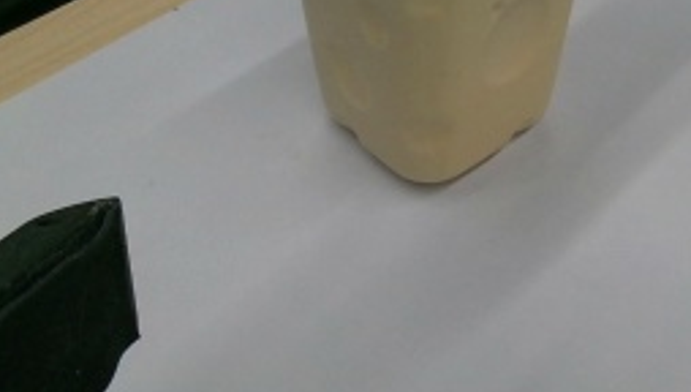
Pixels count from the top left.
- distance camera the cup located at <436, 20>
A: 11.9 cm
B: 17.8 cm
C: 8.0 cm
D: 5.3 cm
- B
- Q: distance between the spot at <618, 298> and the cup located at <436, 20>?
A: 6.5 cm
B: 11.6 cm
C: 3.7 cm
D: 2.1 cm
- B
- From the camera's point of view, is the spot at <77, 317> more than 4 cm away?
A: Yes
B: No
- A
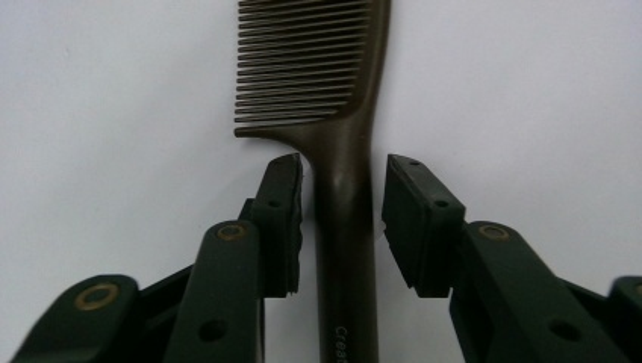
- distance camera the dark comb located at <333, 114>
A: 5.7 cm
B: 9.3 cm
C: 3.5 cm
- B
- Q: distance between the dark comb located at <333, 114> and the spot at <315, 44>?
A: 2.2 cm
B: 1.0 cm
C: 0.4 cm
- A
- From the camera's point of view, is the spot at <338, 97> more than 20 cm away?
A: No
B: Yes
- A
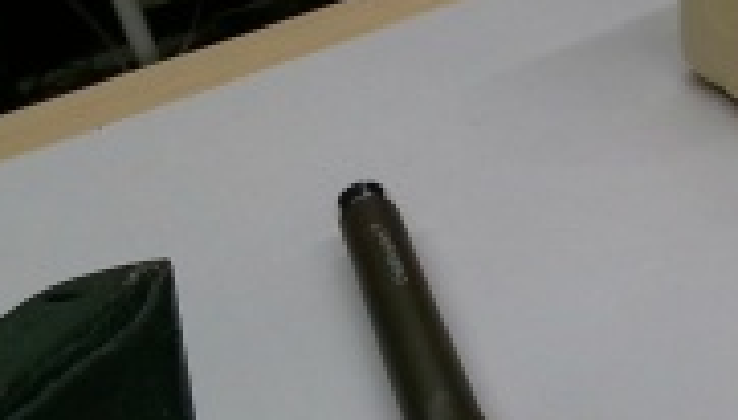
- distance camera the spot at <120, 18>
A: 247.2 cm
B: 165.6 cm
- B
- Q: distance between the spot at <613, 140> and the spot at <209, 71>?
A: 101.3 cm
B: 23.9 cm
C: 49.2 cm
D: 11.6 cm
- B
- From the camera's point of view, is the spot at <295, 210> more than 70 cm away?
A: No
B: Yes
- A
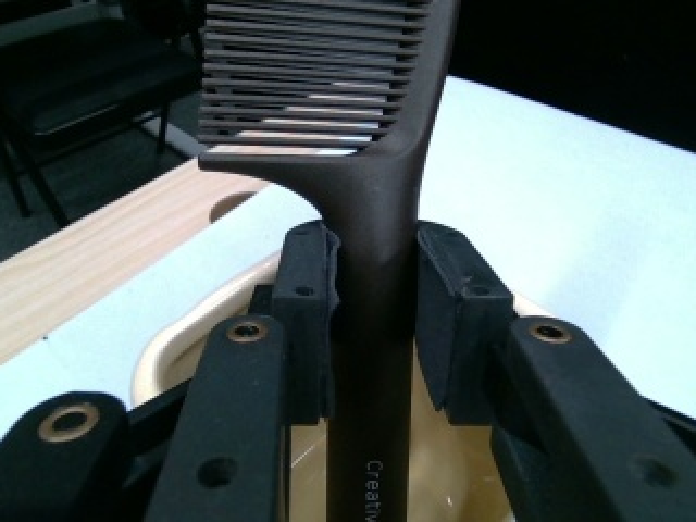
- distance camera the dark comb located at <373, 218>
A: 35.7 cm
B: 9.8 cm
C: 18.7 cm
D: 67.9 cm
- B
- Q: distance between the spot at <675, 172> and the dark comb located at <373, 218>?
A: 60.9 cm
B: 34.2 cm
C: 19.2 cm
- B
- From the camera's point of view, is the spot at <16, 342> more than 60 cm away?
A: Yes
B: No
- B
